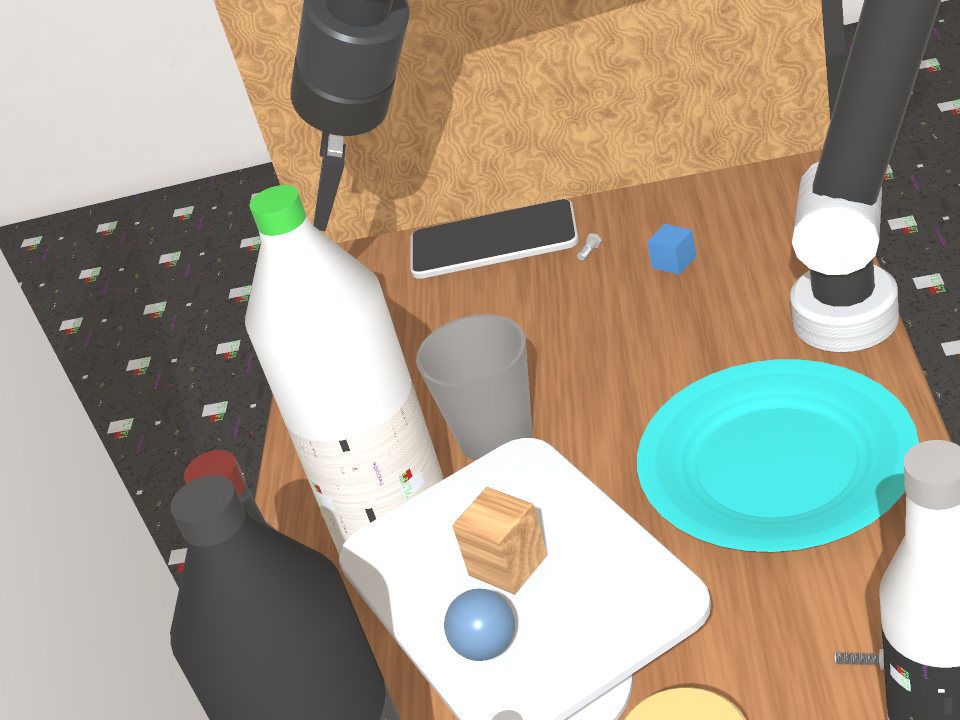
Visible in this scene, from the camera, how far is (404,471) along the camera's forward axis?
0.92 metres

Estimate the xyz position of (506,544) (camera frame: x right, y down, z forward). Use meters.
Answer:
(0.015, 0.105, 0.797)

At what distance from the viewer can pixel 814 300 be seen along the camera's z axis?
1.08m

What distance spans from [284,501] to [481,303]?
266 millimetres

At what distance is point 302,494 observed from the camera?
1.09 metres

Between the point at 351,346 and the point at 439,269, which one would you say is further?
the point at 439,269

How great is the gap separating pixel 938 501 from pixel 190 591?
352 mm

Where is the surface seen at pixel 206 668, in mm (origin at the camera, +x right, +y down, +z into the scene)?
(-127, 143, 650)

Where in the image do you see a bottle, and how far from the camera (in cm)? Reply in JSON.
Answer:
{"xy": [335, 369], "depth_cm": 85.6}

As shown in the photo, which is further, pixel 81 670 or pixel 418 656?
pixel 81 670

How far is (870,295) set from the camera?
107.3 centimetres

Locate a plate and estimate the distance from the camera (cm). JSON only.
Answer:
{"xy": [776, 455], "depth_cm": 100.7}

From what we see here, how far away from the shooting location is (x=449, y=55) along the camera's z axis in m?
1.31

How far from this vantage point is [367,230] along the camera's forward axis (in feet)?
4.71

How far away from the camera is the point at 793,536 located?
3.060 ft

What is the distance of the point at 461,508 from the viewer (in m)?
0.89

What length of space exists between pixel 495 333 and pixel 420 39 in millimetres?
367

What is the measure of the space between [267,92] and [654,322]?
44.9cm
